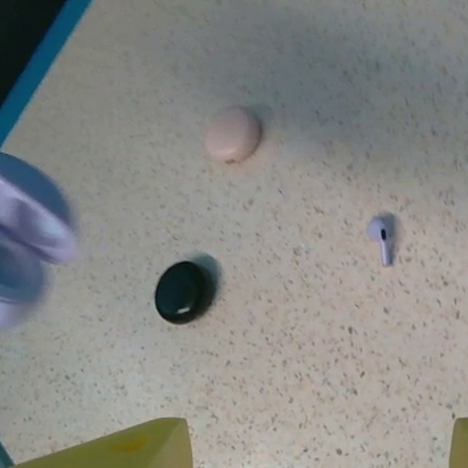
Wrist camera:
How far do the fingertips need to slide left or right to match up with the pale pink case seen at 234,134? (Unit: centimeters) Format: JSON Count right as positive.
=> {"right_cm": -6.5}
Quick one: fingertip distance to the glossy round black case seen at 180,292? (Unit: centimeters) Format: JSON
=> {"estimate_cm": 31.1}
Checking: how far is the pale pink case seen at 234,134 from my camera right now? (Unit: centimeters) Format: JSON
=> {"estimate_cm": 41.4}
